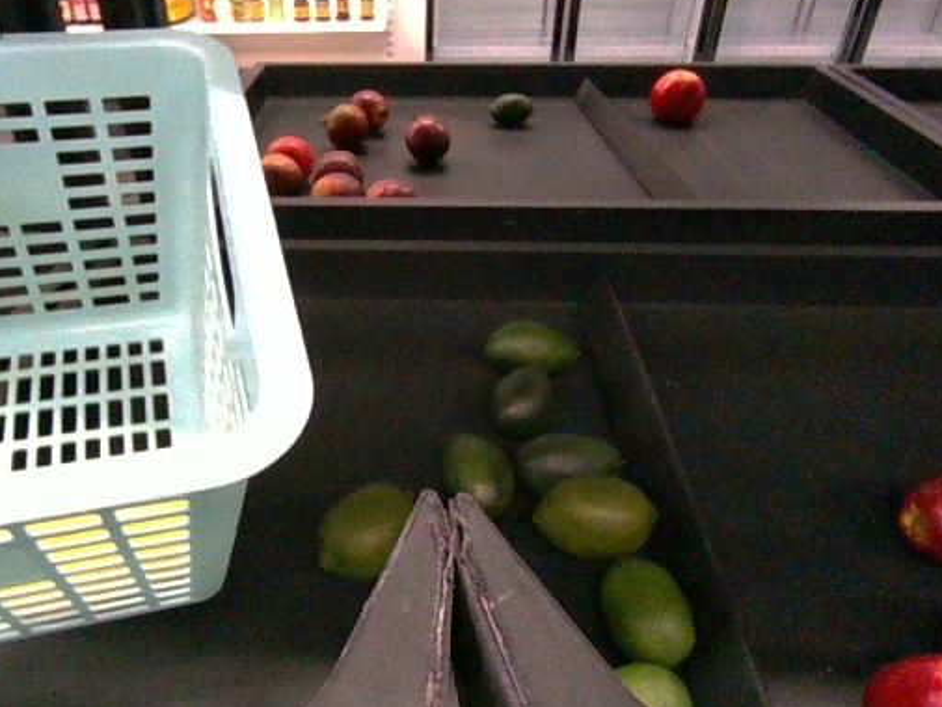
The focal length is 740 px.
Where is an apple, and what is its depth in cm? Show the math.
Pixel: (678, 92)
Edge pixels: (677, 69), (677, 125)
Size in the image = 125 - 69 = 56 px
True size ≈ 10.2 cm
Distance from the camera = focal length * true size / size in the image = 740 * 10.2 / 56 = 134.8 cm
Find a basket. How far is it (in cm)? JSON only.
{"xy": [45, 345], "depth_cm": 48.1}
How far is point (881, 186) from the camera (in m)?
1.129
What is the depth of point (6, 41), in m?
0.372
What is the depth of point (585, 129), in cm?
137.3
